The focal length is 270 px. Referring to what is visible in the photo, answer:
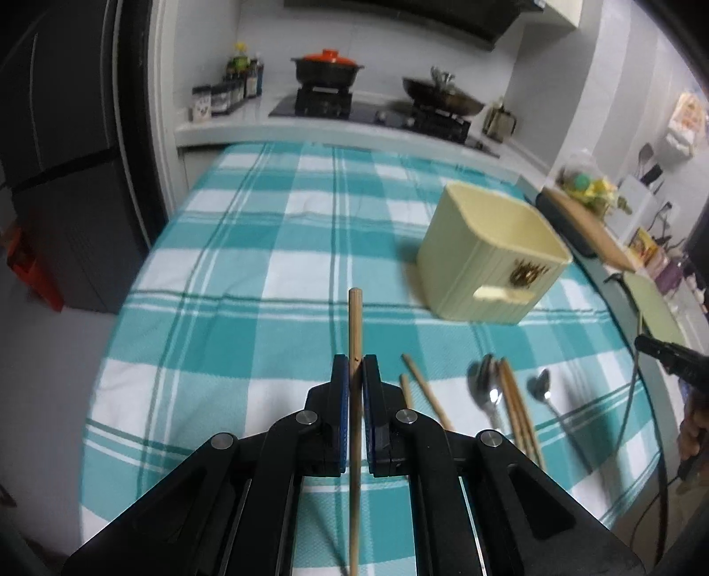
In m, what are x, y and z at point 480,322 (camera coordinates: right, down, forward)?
(0.164, 0.038, 0.322)

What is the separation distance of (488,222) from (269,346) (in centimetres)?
32.5

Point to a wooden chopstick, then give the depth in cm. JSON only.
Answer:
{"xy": [354, 327], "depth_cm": 13.6}

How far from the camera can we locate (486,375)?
249mm

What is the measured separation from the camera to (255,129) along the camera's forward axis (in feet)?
1.844

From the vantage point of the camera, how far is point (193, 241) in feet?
1.095

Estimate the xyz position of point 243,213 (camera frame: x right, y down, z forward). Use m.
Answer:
(-0.170, -0.124, 0.393)

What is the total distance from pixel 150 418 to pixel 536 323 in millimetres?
495

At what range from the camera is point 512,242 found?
1.164ft

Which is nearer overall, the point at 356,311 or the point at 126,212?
the point at 356,311

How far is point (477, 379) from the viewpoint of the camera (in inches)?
9.99

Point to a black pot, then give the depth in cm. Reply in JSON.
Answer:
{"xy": [326, 68], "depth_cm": 62.5}

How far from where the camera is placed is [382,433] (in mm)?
67

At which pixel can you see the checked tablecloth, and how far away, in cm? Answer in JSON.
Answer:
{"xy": [248, 283], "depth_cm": 30.3}

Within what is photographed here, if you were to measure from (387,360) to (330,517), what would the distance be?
0.534 feet

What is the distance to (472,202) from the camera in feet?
1.059

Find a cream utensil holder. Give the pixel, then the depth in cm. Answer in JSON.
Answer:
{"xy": [489, 254], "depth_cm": 23.7}

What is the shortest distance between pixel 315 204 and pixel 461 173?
1.540 feet

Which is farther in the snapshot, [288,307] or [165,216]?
[165,216]

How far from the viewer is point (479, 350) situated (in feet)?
0.970
